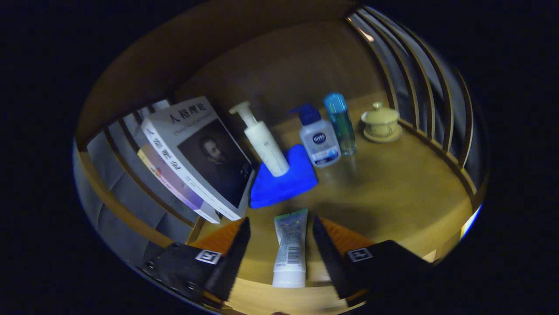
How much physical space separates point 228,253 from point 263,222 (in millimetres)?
162

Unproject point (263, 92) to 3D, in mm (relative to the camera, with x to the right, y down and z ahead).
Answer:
(-43, -177, 278)

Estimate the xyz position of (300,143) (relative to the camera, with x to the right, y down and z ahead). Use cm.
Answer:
(4.2, -5.7, 35.1)

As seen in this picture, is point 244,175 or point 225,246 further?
point 244,175

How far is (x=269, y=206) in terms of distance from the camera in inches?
9.87

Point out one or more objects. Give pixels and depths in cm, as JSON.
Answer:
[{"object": "saucer", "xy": [382, 139], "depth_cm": 23.0}, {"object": "wooden countertop", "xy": [393, 197], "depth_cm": 15.4}, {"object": "blue pump", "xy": [320, 140], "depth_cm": 22.8}, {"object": "green-and-white tube", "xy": [290, 249], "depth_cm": 14.9}, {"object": "white pump bottle", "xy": [264, 140], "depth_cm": 24.8}, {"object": "blue cloth", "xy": [284, 180], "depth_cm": 26.0}]

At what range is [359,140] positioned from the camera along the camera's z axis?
11.25 inches

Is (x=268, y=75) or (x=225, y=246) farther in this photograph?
(x=268, y=75)

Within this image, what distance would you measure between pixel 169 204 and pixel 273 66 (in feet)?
2.72

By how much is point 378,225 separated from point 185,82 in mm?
520

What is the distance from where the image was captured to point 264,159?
0.27 meters

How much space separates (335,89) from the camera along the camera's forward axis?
0.847 ft

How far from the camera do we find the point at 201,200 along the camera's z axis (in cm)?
24.1

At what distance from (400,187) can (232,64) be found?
0.42 metres

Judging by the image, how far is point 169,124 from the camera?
159 millimetres

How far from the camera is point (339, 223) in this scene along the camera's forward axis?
0.556 feet

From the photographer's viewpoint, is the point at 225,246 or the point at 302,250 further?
the point at 302,250

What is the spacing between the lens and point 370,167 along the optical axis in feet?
0.71
